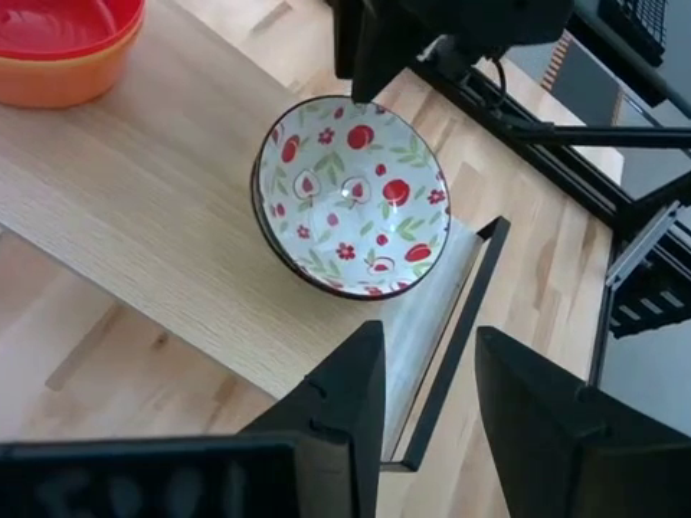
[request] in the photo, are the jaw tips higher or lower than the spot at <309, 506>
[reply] The jaw tips are higher in the photo.
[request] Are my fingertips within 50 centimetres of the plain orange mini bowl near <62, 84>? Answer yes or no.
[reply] Yes
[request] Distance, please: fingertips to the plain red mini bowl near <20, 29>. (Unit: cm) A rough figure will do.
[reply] I estimate 32 centimetres.
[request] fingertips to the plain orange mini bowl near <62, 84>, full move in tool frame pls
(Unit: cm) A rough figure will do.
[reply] Shift 19 centimetres to the left, 6 centimetres up and 16 centimetres forward.
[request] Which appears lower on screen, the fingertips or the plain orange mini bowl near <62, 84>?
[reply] In the image, the fingertips appear lower than the plain orange mini bowl near <62, 84>.
